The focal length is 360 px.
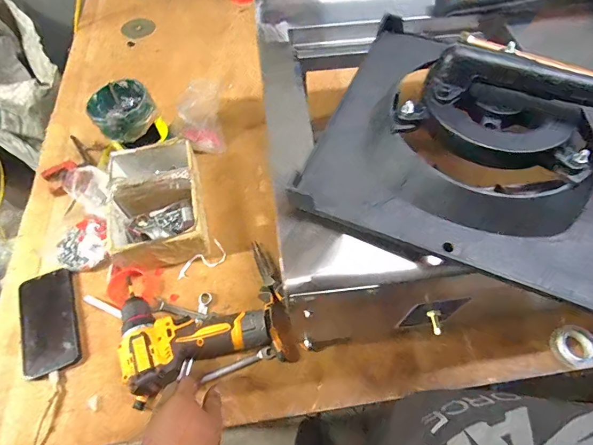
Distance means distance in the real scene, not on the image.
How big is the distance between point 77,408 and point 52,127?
60.8cm

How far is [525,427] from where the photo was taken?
264mm

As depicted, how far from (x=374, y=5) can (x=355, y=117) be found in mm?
259

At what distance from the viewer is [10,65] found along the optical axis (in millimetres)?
1108

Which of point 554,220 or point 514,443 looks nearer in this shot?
point 514,443

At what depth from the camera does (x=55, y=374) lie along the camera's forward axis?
1.809 ft

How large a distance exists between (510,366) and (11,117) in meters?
1.355

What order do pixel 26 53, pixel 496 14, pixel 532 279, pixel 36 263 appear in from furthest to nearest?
pixel 26 53, pixel 36 263, pixel 496 14, pixel 532 279

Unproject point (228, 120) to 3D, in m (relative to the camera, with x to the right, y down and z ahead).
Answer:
(-0.144, -0.219, 0.773)

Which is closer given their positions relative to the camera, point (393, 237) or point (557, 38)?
point (393, 237)

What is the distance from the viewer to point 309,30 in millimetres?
497

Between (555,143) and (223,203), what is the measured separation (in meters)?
0.568

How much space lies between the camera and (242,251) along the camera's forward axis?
0.669 m

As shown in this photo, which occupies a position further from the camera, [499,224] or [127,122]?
[127,122]

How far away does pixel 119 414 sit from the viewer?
0.536m

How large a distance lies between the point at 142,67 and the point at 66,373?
71.1 centimetres

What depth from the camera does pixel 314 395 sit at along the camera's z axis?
0.540 meters

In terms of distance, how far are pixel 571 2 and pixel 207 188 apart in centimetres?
66.7

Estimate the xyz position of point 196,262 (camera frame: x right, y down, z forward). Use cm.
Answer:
(-17.8, 7.1, 64.5)

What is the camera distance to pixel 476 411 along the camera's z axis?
312 millimetres

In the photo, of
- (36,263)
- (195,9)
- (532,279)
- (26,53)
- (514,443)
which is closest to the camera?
(514,443)

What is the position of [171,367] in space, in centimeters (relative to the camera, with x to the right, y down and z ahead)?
(-17.2, 20.1, 50.4)

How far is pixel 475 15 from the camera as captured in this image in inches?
20.12
